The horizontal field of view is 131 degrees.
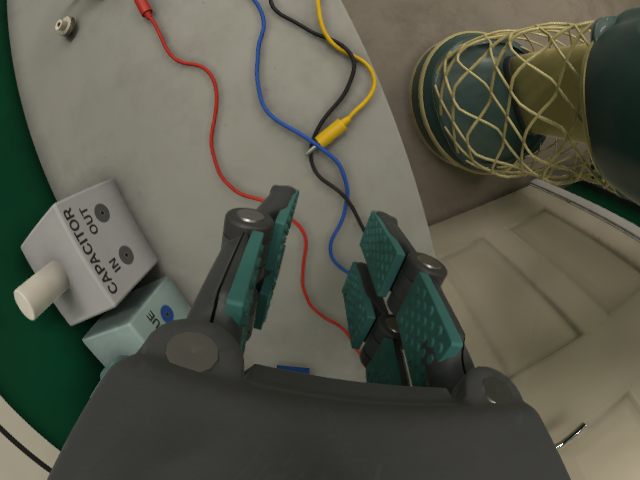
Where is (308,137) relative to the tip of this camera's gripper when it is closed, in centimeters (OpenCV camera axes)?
(-1.2, -10.3, 11.3)

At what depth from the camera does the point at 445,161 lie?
1.065 m

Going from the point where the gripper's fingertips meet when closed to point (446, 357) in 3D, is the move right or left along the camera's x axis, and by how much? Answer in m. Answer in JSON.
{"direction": "right", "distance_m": 0.029}

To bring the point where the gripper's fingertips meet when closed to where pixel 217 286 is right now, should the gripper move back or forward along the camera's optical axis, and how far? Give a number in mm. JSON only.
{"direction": "back", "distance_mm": 73}

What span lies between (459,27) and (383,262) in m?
1.265

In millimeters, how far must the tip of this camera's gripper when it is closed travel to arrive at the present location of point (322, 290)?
200

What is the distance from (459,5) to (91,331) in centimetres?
149.1

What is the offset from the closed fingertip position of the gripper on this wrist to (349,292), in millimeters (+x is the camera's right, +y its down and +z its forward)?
(14, 17, 11)

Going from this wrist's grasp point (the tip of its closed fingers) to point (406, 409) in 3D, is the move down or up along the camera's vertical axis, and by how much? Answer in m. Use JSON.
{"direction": "down", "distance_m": 0.016}

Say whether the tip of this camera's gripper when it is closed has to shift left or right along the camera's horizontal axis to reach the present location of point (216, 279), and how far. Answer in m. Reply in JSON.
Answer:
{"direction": "left", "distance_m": 0.025}

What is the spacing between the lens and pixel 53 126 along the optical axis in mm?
230

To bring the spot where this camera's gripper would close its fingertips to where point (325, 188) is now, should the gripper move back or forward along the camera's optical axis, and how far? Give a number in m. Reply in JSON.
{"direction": "forward", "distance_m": 0.144}

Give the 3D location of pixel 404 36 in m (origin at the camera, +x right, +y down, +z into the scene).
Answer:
(0.331, -0.796, 0.857)

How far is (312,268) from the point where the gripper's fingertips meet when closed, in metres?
0.183

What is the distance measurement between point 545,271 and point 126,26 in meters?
1.046

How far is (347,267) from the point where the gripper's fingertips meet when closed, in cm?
18.4

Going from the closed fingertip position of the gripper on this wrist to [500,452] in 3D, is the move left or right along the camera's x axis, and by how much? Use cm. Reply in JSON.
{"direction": "right", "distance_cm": 2.6}

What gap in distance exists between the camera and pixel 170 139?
0.820 ft

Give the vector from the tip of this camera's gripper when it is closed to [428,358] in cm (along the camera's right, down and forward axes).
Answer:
(2.6, 2.0, -6.6)

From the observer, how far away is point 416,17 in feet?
2.681
